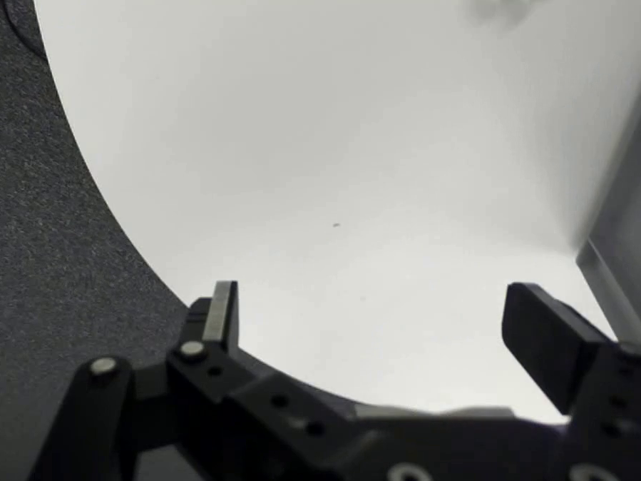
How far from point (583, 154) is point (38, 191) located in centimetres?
141.3

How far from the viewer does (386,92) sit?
407 mm

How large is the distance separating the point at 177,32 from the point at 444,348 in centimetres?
51.9

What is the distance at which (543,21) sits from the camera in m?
0.374

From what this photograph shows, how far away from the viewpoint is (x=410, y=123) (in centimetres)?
42.9

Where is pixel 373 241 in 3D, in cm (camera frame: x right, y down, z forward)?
(5.5, 0.1, 52.9)

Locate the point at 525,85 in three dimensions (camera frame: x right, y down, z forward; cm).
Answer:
(16.3, -12.4, 41.0)

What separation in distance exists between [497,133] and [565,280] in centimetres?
23.3

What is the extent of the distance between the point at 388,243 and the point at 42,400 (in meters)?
2.413

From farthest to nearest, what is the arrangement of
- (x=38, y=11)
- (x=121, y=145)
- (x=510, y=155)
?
(x=510, y=155), (x=121, y=145), (x=38, y=11)

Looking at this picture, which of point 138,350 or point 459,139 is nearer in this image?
point 459,139

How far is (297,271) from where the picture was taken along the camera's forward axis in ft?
1.835

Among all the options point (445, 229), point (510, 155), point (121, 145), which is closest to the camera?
point (121, 145)

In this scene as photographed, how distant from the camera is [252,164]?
45.0 centimetres

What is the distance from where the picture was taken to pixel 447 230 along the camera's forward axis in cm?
52.3

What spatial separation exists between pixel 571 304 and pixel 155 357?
182.4cm

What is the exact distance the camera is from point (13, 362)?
2.041m

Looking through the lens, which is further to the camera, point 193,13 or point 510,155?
point 510,155

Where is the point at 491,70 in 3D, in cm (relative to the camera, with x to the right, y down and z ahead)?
(13.3, -13.4, 39.9)

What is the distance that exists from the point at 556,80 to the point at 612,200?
5.52 inches

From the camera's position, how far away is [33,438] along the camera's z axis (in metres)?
2.624

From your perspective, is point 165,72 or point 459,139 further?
point 459,139

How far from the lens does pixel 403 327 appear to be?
64.2cm
